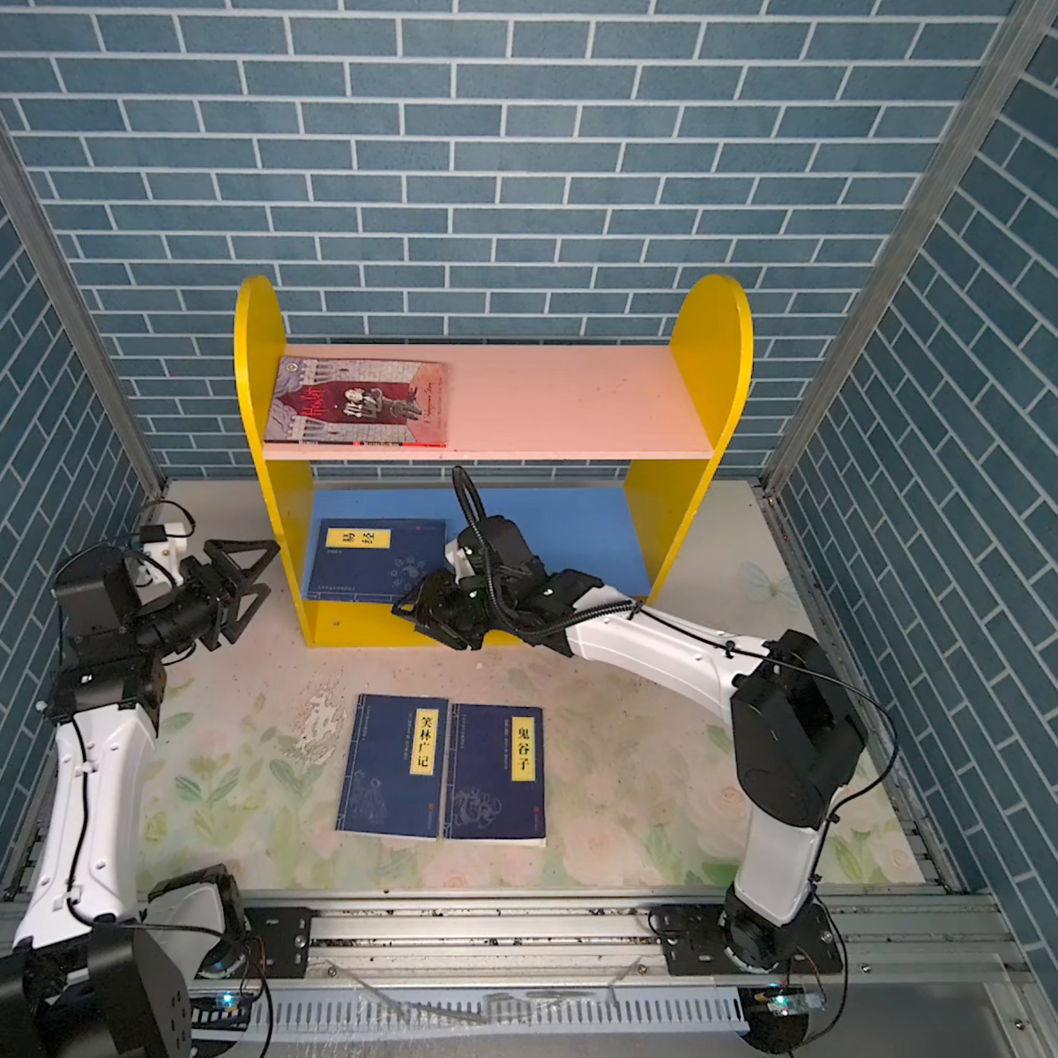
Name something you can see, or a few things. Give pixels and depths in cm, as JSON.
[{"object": "illustrated red grey book", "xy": [362, 403], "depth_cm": 74.1}, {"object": "blue book", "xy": [394, 764], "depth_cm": 87.2}, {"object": "yellow wooden bookshelf", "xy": [358, 448], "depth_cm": 70.1}, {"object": "blue book underneath", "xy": [495, 793], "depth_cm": 85.6}]
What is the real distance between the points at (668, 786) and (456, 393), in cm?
59.2
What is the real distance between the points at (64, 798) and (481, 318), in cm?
83.6
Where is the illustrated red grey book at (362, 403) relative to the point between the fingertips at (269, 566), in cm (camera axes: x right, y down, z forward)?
11.1, -18.7, -1.6
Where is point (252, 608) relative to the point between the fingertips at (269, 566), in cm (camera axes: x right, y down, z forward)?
-2.0, 5.0, 0.2
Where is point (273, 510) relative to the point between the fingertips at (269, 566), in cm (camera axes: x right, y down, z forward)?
0.2, -6.5, 1.2
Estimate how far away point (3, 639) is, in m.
0.843
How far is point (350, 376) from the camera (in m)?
0.764
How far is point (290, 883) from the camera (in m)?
0.797
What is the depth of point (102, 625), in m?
0.578
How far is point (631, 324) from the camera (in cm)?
102.6
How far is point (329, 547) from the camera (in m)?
0.941
